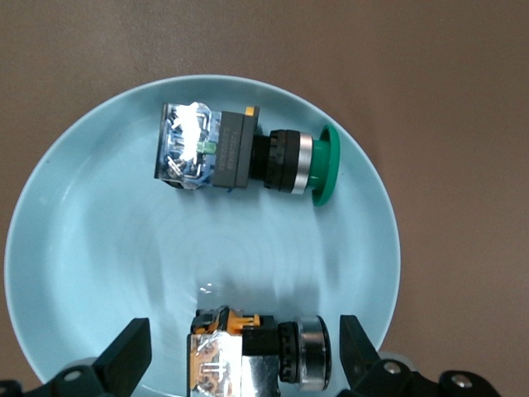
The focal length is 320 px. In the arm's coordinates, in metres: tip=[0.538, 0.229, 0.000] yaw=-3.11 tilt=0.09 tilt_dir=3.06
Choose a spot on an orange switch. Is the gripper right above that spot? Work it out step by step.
Orange switch: pixel (259, 361)
Where the gripper would land: (247, 323)
Error right in the image ≈ 0.005 m
Error up in the image ≈ -0.010 m
Image right, in the arm's axes = (cos(yaw), sin(yaw)) = (cos(-3.11), sin(-3.11)) = (-1.000, -0.032)
Image up, in the arm's axes = (-sin(yaw), cos(yaw)) = (0.032, -1.000)
Move = error right × image right + error up × image up = 0.005 × (-1.000, -0.032) + (-0.010) × (0.032, -1.000) = (-0.005, 0.010) m
Goal = tip + move = (0.538, 0.229) + (-0.005, 0.010) = (0.533, 0.239) m
Distance to move = √((-0.005)² + 0.010²) = 0.011 m
Lined up (within 0.02 m)? 0.011 < 0.02, so yes
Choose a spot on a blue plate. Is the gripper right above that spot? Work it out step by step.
Blue plate: pixel (74, 247)
Where the gripper would land: (247, 323)
Error right in the image ≈ -0.085 m
Error up in the image ≈ 0.042 m
Image right, in the arm's axes = (cos(yaw), sin(yaw)) = (cos(-3.11), sin(-3.11)) = (-1.000, -0.032)
Image up, in the arm's axes = (-sin(yaw), cos(yaw)) = (0.032, -1.000)
Move = error right × image right + error up × image up = -0.085 × (-1.000, -0.032) + 0.042 × (0.032, -1.000) = (0.086, -0.039) m
Goal = tip + move = (0.538, 0.229) + (0.086, -0.039) = (0.624, 0.190) m
Distance to move = √(0.086² + (-0.039)²) = 0.094 m
Lined up (within 0.02 m)? 0.094 ≥ 0.02, so no
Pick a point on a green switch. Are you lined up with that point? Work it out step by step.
Green switch: pixel (240, 155)
Where the gripper would land: (247, 323)
Error right in the image ≈ -0.001 m
Error up in the image ≈ 0.085 m
Image right, in the arm's axes = (cos(yaw), sin(yaw)) = (cos(-3.11), sin(-3.11)) = (-1.000, -0.032)
Image up, in the arm's axes = (-sin(yaw), cos(yaw)) = (0.032, -1.000)
Move = error right × image right + error up × image up = -0.001 × (-1.000, -0.032) + 0.085 × (0.032, -1.000) = (0.004, -0.085) m
Goal = tip + move = (0.538, 0.229) + (0.004, -0.085) = (0.542, 0.144) m
Distance to move = √(0.004² + (-0.085)²) = 0.085 m
Lined up (within 0.02 m)? 0.085 ≥ 0.02, so no
